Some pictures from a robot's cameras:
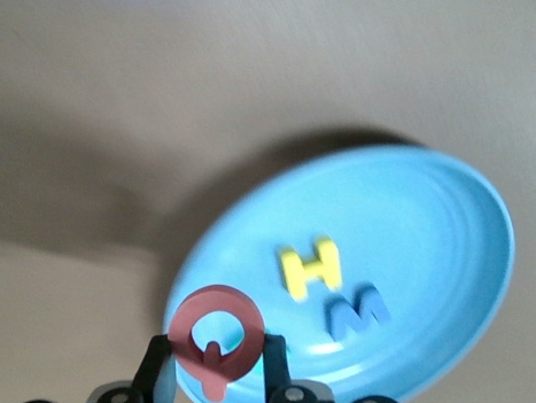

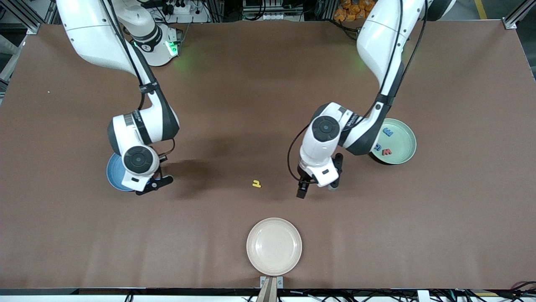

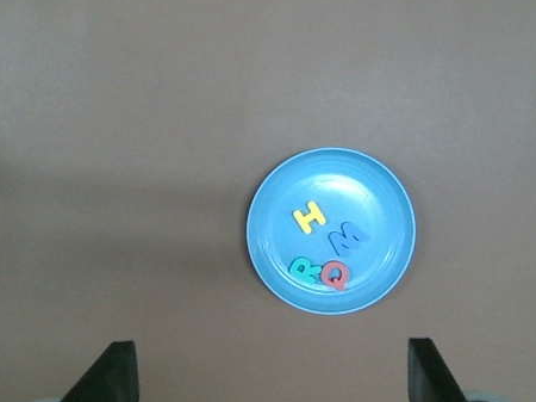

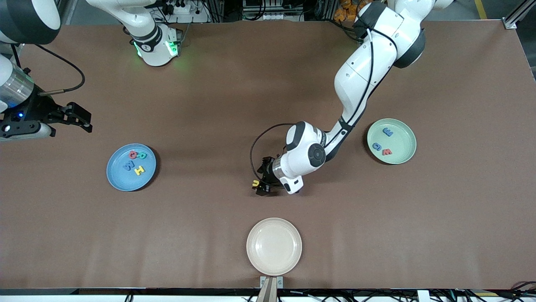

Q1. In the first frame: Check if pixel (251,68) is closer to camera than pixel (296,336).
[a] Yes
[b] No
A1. [a] Yes

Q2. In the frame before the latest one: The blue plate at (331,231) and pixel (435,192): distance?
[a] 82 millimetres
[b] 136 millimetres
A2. [b] 136 millimetres

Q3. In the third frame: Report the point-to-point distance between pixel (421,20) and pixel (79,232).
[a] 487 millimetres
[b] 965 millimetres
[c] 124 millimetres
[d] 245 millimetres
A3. [a] 487 millimetres

